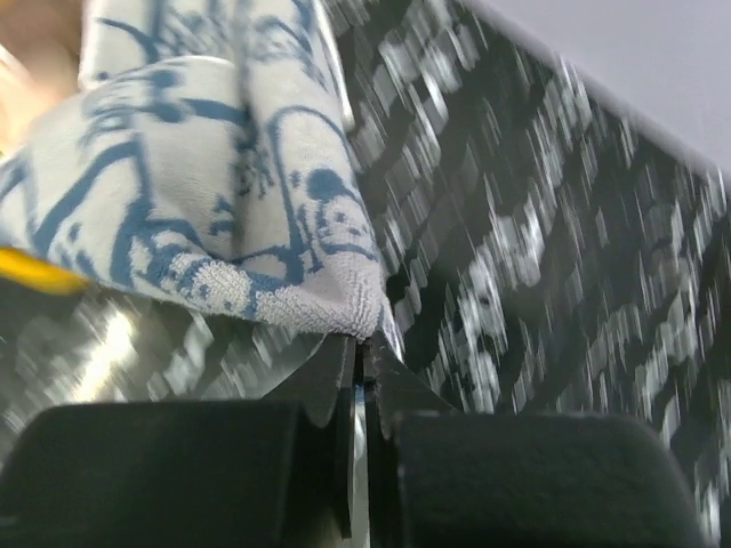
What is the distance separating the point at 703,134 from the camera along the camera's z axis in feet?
1.466

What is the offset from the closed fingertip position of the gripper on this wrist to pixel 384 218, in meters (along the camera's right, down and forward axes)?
(0.017, -0.071, 0.238)

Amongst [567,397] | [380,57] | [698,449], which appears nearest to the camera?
[380,57]

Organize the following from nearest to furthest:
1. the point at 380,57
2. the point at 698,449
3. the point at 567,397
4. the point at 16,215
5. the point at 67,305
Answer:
the point at 16,215
the point at 67,305
the point at 380,57
the point at 567,397
the point at 698,449

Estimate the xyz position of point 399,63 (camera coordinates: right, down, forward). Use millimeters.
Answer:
(29, -195, 402)

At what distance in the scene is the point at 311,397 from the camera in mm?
84

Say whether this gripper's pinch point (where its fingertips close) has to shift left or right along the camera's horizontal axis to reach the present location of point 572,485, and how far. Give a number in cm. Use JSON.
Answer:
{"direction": "right", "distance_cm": 1.6}

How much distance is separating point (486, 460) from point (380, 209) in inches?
14.30

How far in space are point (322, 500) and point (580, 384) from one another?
440 millimetres

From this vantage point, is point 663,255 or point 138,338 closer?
point 138,338

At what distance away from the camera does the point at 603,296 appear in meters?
0.449

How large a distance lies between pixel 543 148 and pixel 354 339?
0.390 metres

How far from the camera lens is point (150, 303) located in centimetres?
32.9

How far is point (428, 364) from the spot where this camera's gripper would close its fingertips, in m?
0.253

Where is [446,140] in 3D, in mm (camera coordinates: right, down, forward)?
(73, -127, 410)

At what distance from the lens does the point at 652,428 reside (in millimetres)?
454

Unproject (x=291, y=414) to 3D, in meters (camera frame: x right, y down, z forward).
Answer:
(-0.006, 0.011, 0.034)

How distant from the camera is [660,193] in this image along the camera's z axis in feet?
1.576

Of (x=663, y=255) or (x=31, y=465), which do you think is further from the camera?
(x=663, y=255)

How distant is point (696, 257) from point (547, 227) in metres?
0.198

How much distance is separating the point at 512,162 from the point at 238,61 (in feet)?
1.022

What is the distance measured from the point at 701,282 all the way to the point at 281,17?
20.43 inches

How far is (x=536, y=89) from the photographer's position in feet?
1.454

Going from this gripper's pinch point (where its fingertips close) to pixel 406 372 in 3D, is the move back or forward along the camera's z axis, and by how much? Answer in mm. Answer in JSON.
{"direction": "back", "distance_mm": 49}

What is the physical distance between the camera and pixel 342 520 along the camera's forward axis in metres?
0.071

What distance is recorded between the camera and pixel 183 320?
33.5cm

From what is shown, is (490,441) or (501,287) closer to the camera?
(490,441)
